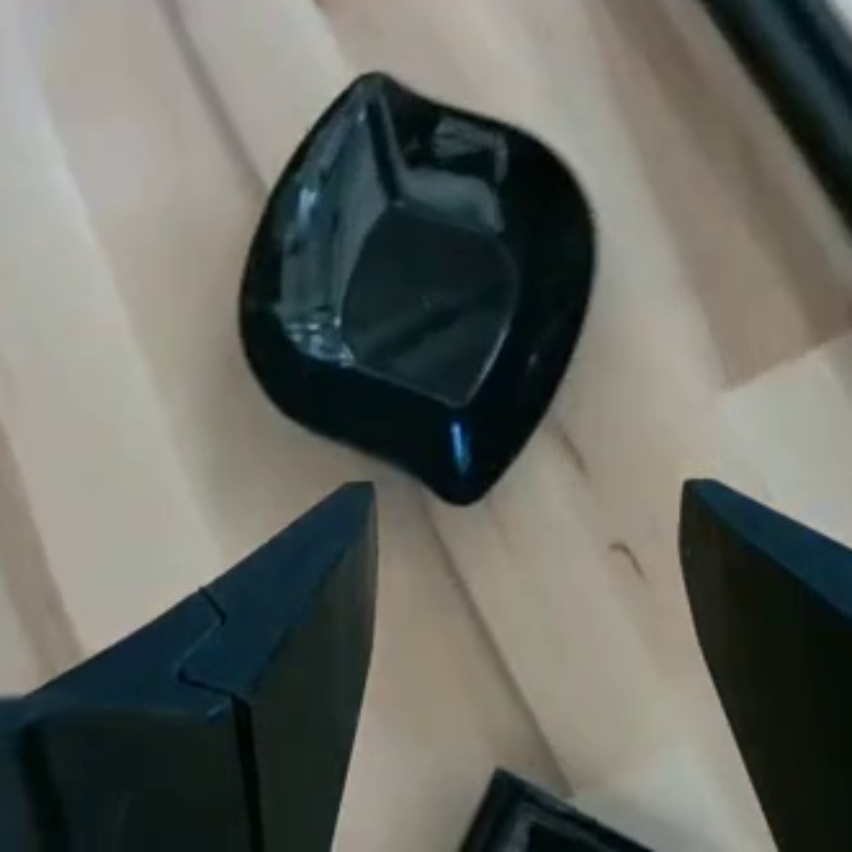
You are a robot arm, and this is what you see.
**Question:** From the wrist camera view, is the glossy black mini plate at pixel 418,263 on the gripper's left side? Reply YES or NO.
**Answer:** YES.

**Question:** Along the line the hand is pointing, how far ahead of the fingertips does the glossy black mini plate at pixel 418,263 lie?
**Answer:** Approximately 12.6cm.

